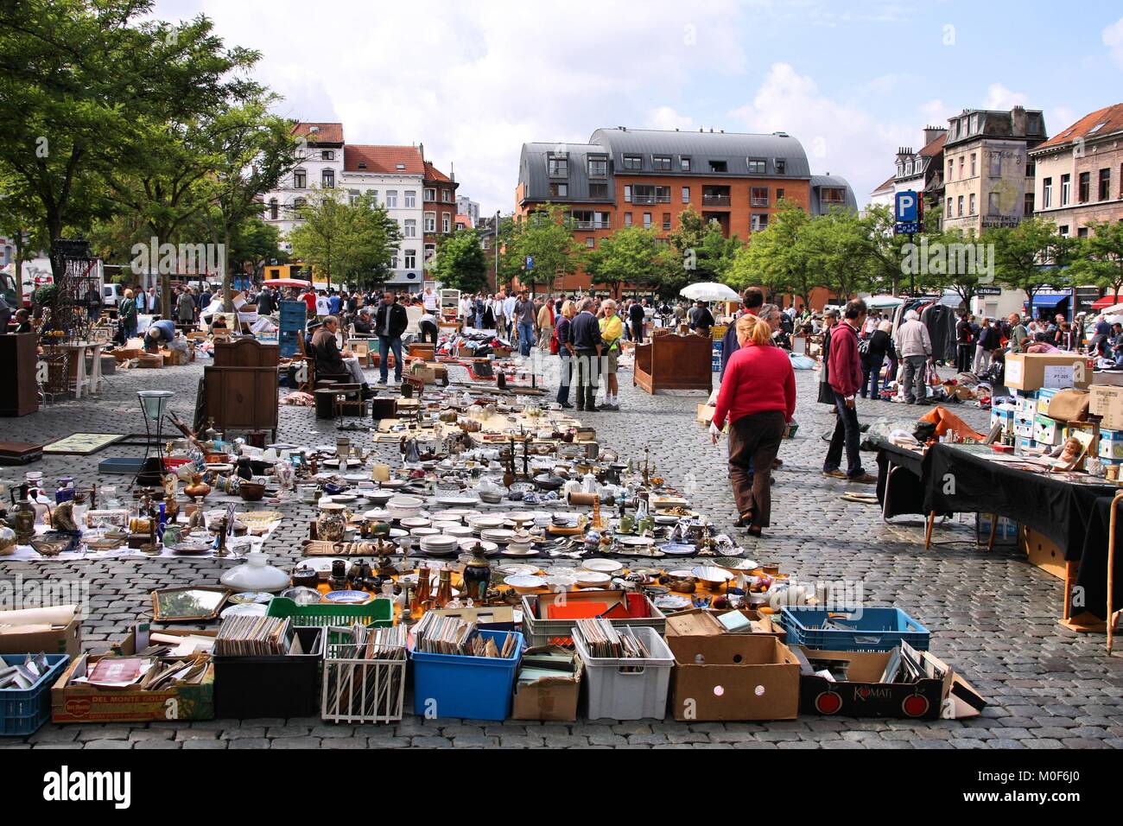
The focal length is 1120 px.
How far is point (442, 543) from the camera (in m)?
9.016
